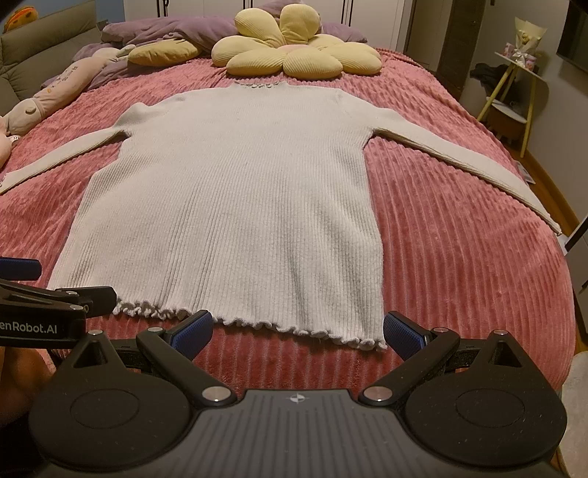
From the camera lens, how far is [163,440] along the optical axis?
38 mm

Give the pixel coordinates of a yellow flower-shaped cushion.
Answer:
(294, 55)

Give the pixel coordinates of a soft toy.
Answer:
[48, 96]

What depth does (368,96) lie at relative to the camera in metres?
0.52

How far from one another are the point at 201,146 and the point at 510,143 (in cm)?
246.3

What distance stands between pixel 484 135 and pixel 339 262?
518 mm

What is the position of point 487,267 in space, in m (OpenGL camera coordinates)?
(0.216, -0.022, -0.256)

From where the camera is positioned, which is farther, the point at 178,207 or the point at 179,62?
the point at 179,62

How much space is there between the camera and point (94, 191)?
0.29 metres

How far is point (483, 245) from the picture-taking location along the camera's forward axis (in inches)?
10.68

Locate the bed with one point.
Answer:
(459,228)

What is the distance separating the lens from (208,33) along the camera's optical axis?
0.73 meters

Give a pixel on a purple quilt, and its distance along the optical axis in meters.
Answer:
(172, 31), 0.826 meters

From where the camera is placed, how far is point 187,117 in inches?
17.29

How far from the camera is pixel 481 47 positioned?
1.86 m

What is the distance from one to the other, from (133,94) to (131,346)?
79.9 centimetres

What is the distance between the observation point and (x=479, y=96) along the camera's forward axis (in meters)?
1.67

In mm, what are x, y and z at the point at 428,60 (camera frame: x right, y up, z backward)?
(1929, 2757, -2995)

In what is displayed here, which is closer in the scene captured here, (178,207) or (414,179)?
(178,207)

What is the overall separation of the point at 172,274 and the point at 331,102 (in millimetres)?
431

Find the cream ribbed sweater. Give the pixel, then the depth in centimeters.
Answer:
(228,205), 29.2 centimeters
